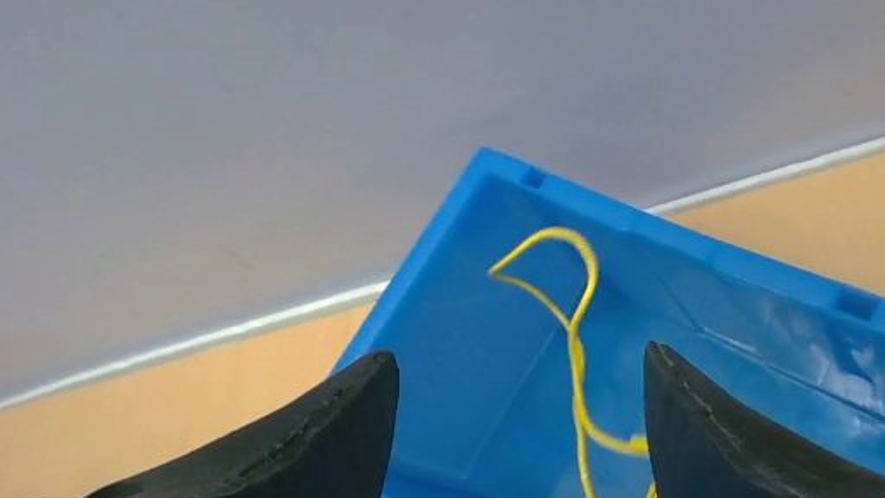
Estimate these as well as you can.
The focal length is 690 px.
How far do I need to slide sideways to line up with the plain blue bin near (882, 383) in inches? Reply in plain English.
Roughly 4.8 inches to the right for the plain blue bin near (882, 383).
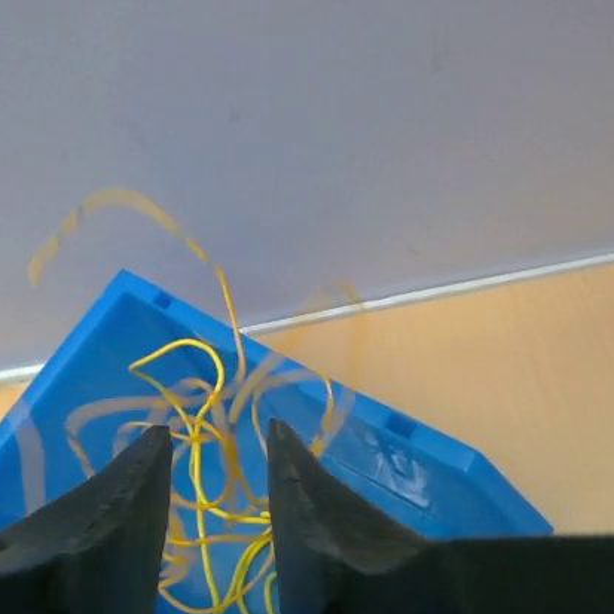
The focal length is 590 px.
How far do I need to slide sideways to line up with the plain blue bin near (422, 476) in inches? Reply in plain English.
Roughly 3.3 inches to the right for the plain blue bin.
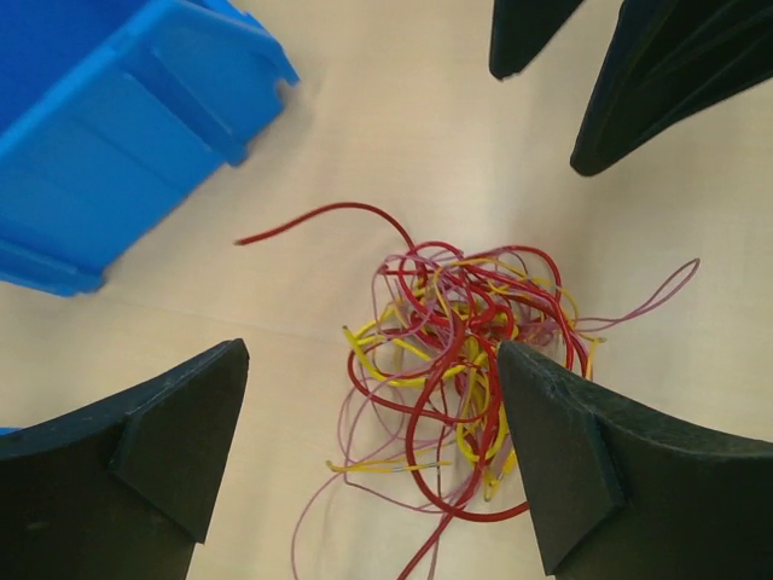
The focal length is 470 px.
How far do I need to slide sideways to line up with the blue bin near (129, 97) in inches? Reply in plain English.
Roughly 5.2 inches to the left for the blue bin near (129, 97).
